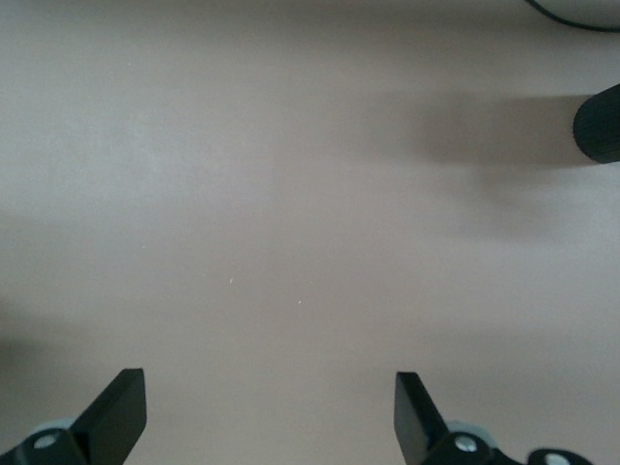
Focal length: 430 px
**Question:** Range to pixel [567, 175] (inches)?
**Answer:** 22.9 in

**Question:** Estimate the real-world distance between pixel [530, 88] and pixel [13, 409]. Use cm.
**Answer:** 84.8 cm

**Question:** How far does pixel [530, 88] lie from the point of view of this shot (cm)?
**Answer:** 57.9 cm

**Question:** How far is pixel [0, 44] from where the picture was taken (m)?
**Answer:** 0.578 m

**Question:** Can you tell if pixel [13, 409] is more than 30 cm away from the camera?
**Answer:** yes

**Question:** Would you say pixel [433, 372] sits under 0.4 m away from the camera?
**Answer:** no

